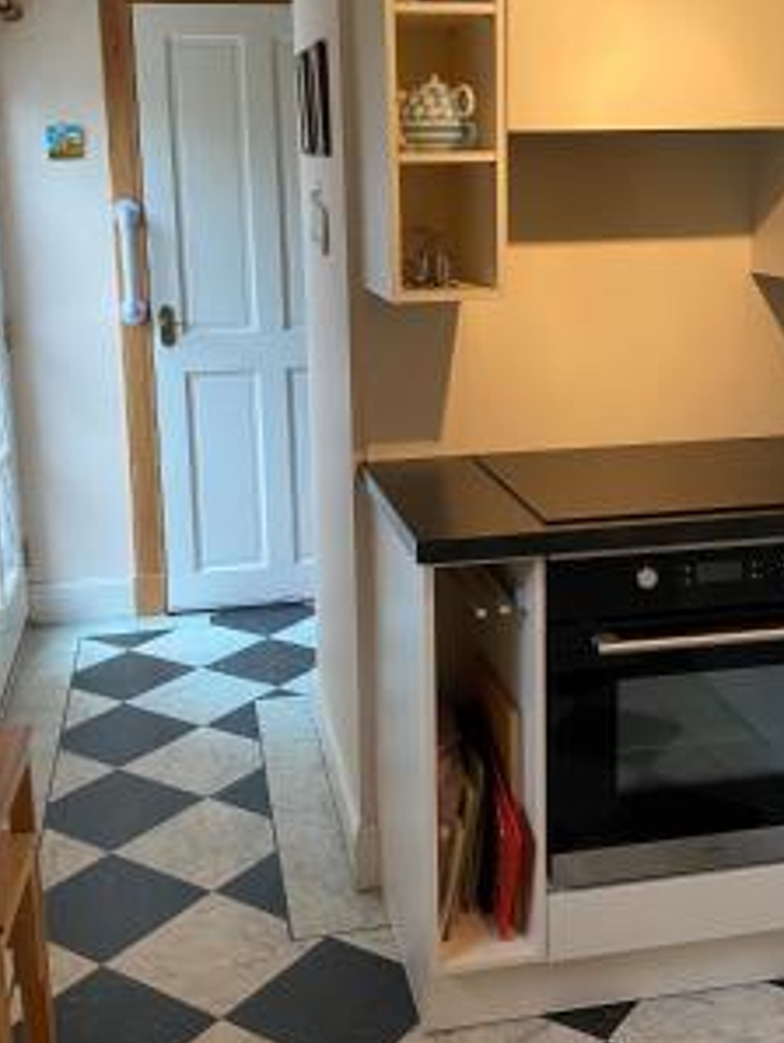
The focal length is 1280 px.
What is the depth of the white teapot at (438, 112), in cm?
228.3
